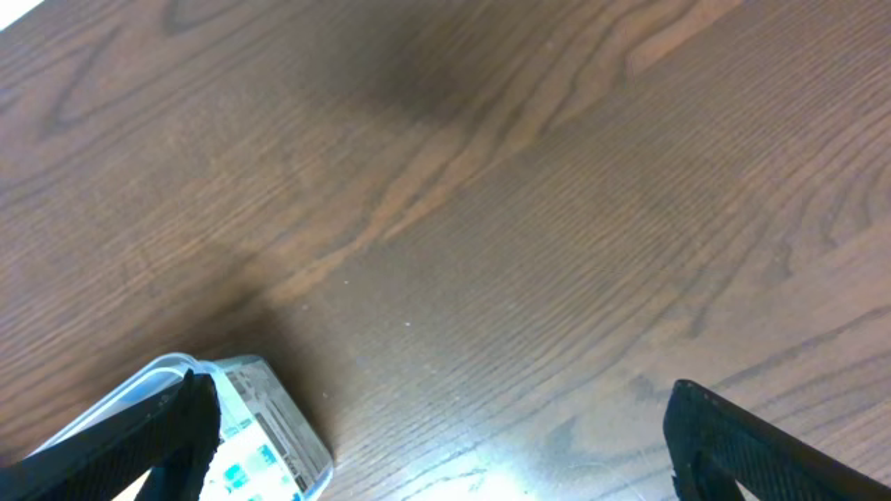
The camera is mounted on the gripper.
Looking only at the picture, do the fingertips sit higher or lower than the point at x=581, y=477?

higher

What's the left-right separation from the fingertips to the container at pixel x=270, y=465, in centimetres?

10.5 left

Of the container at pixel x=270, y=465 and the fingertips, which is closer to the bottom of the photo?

the container at pixel x=270, y=465

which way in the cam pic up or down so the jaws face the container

down

